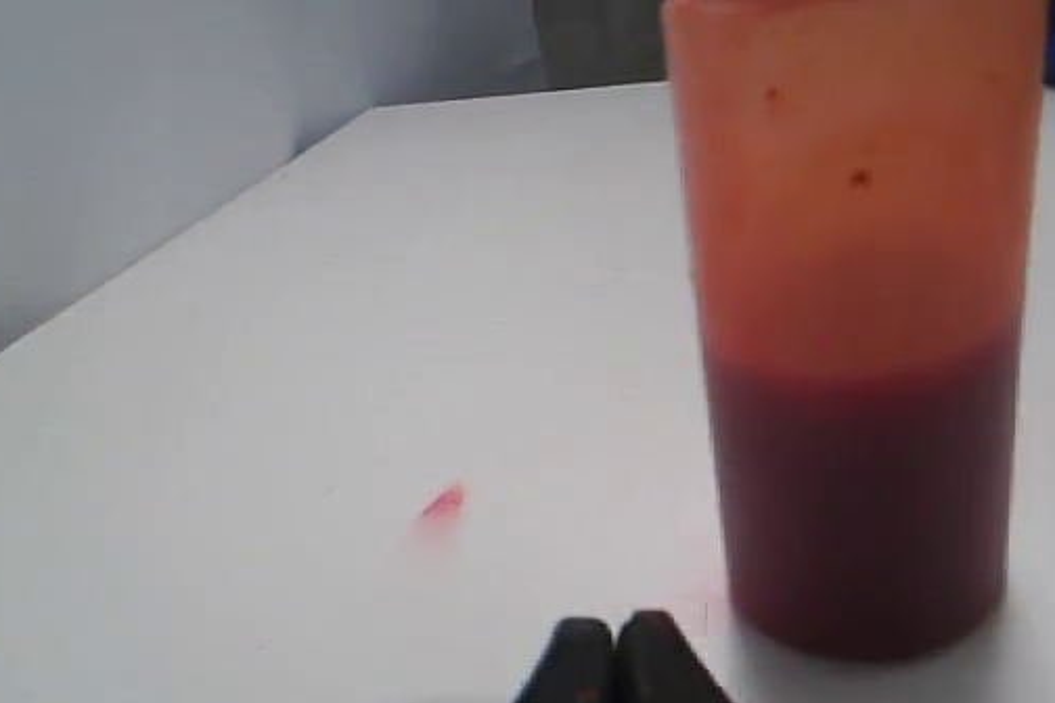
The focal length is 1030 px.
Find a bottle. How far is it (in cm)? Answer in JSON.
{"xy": [859, 314], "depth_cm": 19.2}
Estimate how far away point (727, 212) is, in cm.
19.2
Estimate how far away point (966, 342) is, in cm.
19.8
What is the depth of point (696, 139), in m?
0.19
